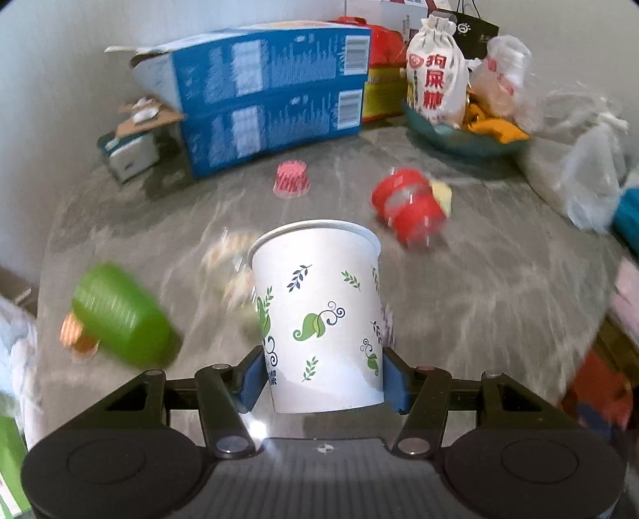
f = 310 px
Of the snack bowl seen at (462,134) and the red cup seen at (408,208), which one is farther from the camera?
the snack bowl

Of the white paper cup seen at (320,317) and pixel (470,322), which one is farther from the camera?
pixel (470,322)

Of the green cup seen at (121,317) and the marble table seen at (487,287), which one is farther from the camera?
the marble table

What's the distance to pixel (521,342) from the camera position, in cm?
25.0 centimetres

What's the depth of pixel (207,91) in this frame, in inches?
13.5 inches

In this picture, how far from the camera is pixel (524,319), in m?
0.268 metres

